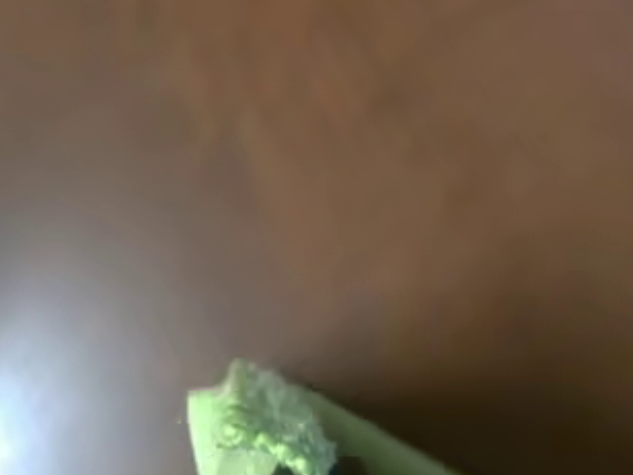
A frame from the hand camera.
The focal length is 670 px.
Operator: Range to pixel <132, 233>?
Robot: approximately 27.5 cm
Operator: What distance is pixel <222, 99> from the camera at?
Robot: approximately 28.9 cm
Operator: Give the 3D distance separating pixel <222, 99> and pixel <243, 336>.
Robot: approximately 10.2 cm
